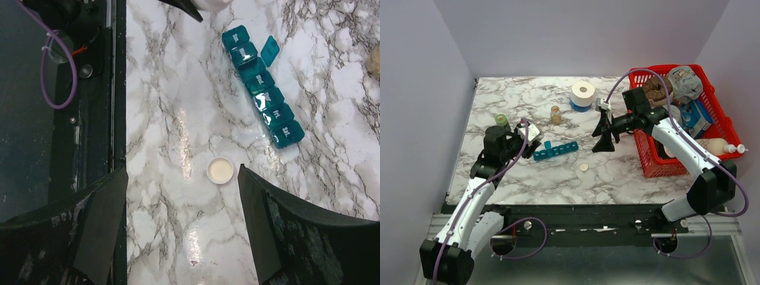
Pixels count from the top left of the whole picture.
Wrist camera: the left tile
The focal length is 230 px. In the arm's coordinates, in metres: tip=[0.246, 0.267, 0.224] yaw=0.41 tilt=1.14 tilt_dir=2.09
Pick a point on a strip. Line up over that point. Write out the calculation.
Strip: pixel (261, 83)
Spot straight below the gripper: (222, 191)
Error right in the picture ≈ 0.068 m
Error up in the picture ≈ 0.149 m
Picture right, in the arm's axes = (cos(yaw), sin(yaw)) = (cos(0.41), sin(0.41)) = (0.917, 0.399)
Picture up, in the arm's axes = (-sin(yaw), cos(yaw)) = (-0.399, 0.917)
Move = error right * picture right + error up * picture up = 0.068 * (0.917, 0.399) + 0.149 * (-0.399, 0.917) = (0.003, 0.164) m
Goal = tip + move = (0.246, 0.267) + (0.003, 0.164) = (0.249, 0.431) m
Distance to move = sqrt(0.003^2 + 0.164^2) = 0.164 m
Already lined up (within 0.02 m)? 0.164 >= 0.02, so no
